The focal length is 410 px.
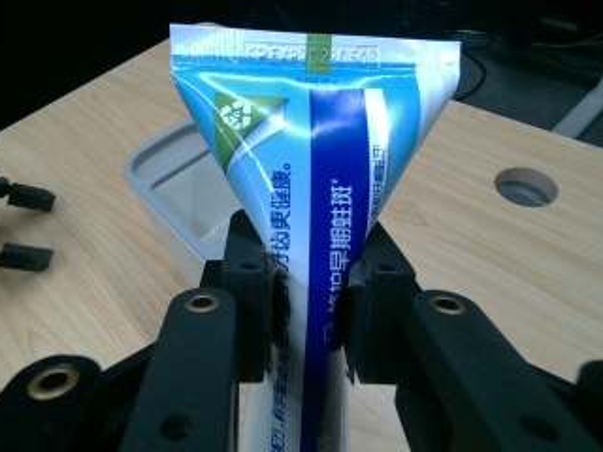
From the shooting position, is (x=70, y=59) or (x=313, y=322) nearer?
(x=313, y=322)

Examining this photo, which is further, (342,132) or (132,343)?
(132,343)

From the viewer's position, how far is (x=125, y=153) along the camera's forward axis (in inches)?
17.62

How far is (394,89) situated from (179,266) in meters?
0.271

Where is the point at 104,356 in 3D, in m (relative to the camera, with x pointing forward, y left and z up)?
(0.294, 0.148, -0.098)

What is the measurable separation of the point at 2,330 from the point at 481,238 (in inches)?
15.68

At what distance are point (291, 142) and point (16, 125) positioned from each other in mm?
579

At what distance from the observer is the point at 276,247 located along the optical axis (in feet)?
0.270

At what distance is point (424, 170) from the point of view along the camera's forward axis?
0.399 m

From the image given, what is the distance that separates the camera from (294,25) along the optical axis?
5.001 feet

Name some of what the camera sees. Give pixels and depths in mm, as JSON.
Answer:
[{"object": "blue-and-white toothpaste tube", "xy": [319, 177], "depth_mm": 78}]

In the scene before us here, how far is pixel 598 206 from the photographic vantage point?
14.09 inches

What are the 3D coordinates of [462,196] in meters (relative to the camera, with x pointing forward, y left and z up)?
(0.375, -0.141, 0.026)

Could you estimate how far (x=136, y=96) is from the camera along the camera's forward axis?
52.2 cm

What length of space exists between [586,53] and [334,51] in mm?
2066

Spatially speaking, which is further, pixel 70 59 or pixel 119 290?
pixel 70 59

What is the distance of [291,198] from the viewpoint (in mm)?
79

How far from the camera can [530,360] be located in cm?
27.8
